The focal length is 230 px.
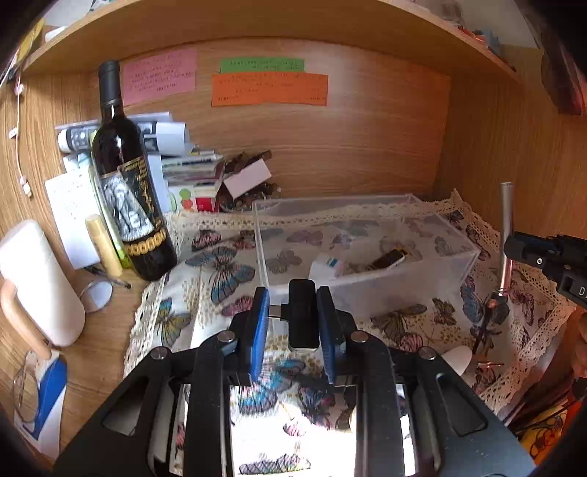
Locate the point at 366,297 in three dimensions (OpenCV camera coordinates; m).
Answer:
(0.066, 0.055, 0.194)

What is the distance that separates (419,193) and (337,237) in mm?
315

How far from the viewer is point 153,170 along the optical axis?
23.9cm

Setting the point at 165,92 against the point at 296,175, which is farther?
the point at 296,175

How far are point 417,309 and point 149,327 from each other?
1.010 feet

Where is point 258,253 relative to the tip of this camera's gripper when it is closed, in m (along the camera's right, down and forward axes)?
(-0.032, -0.020, 0.069)

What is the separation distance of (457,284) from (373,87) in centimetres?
38.0

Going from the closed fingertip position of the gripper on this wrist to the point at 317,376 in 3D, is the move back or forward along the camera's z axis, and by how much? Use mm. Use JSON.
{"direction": "forward", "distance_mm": 40}

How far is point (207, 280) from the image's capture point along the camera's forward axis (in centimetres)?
25.9

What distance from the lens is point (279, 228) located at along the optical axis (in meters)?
0.370

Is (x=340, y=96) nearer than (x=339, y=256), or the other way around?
(x=339, y=256)

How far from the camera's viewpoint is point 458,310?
0.222 metres

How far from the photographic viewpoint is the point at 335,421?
133mm

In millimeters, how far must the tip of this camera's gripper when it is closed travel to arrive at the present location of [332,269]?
111

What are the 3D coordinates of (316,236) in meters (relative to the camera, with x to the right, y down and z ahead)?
(0.035, 0.000, 0.353)

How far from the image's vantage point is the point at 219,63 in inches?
11.10

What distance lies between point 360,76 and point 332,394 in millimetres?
484

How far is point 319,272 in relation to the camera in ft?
0.785

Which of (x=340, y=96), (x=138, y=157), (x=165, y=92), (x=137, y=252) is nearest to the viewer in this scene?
(x=138, y=157)

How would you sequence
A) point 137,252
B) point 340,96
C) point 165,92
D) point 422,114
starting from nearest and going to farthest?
point 137,252
point 165,92
point 340,96
point 422,114

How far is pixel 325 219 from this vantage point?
1.290ft

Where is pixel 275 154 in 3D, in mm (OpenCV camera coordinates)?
(-34, -154, 400)

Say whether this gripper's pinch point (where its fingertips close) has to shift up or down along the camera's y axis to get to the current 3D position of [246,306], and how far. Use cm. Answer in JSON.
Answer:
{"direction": "down", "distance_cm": 4.0}

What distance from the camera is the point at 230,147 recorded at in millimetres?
375

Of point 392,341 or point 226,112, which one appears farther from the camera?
point 226,112

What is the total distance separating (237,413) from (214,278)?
165 mm

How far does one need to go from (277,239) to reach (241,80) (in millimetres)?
280
